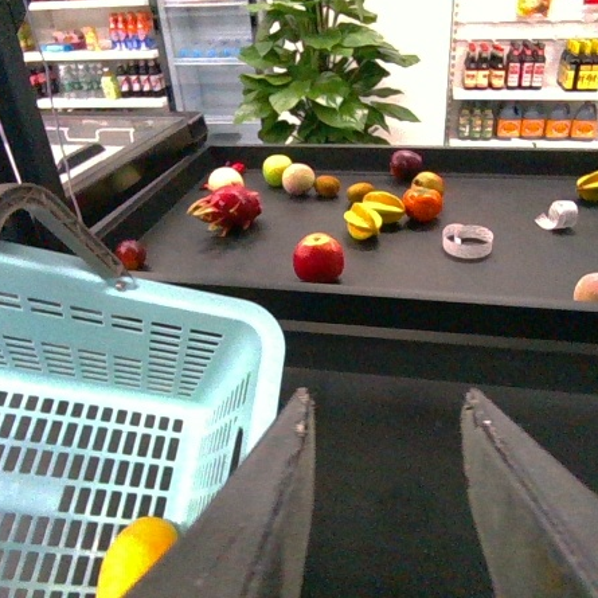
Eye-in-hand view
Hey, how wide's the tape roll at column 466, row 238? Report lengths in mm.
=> I'd put it at 98 mm.
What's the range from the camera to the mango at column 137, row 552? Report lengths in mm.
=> That's 427 mm.
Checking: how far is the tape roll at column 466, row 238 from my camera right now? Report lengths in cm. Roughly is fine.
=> Somewhere near 110 cm.
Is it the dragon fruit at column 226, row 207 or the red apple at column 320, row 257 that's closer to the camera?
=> The red apple is in front.
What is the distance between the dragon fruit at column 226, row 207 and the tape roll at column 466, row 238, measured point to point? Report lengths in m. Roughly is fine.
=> About 0.51 m apart.
